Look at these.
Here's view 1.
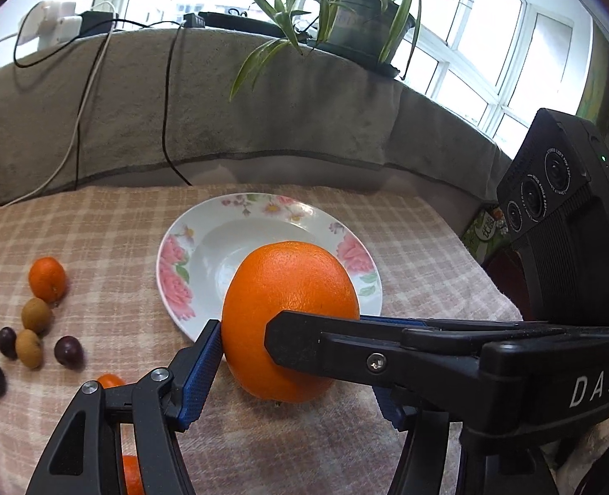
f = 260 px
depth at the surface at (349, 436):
14 centimeters
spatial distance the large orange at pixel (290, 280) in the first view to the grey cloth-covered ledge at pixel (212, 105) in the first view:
26 centimeters
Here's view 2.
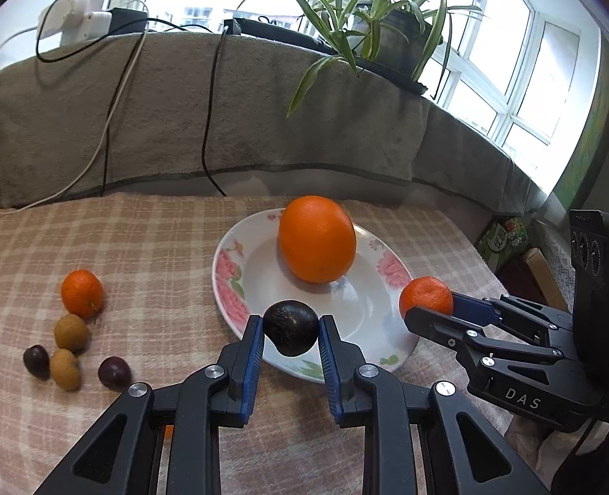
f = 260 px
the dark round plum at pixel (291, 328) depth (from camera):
11 centimeters
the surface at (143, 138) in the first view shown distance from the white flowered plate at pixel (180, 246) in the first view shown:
17 centimeters
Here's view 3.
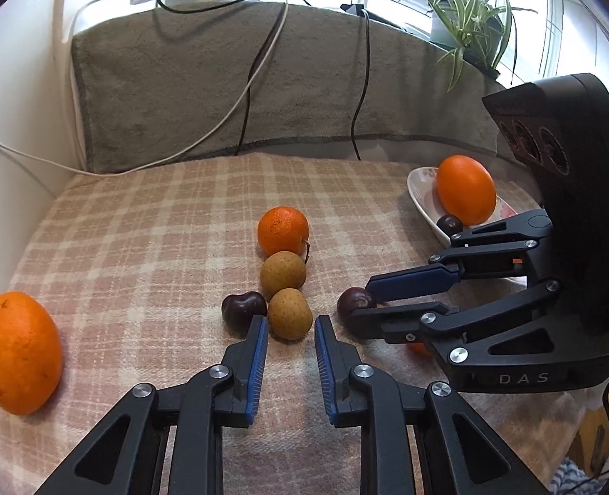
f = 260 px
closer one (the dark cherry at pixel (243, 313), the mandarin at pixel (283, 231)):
the dark cherry
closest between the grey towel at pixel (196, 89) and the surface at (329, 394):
the surface at (329, 394)
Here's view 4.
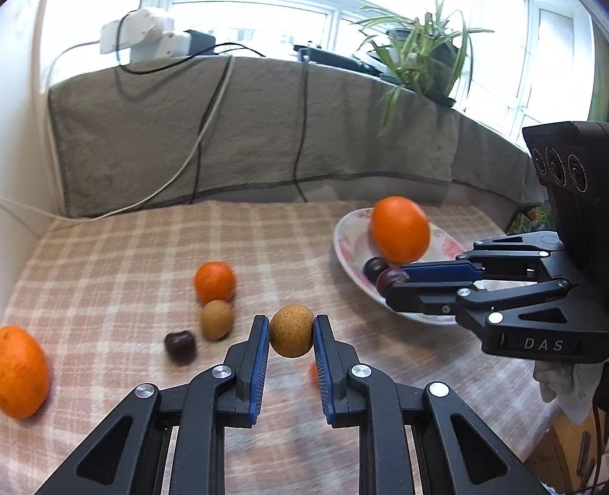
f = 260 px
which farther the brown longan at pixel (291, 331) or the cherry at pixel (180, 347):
the cherry
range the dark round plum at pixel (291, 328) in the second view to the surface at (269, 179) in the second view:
27 centimeters
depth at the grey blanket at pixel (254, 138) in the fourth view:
31 centimeters
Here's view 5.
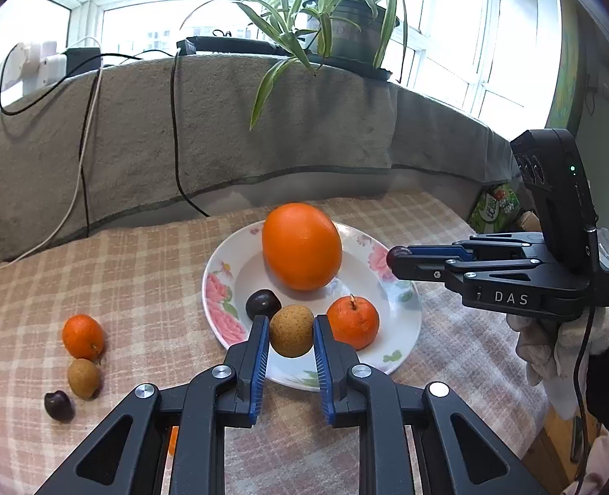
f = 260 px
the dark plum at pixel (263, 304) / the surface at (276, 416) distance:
8 centimeters
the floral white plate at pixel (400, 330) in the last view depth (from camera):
18 centimeters
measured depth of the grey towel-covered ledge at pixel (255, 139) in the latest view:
29 centimeters
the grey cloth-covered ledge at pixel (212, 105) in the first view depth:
25 centimeters
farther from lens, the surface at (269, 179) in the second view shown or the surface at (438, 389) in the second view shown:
the surface at (269, 179) in the second view shown
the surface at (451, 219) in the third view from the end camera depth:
20 centimeters
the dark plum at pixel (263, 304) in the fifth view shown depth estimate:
18 centimeters
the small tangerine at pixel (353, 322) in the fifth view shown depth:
17 centimeters
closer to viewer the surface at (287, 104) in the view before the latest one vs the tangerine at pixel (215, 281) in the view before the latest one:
the tangerine at pixel (215, 281) in the view before the latest one
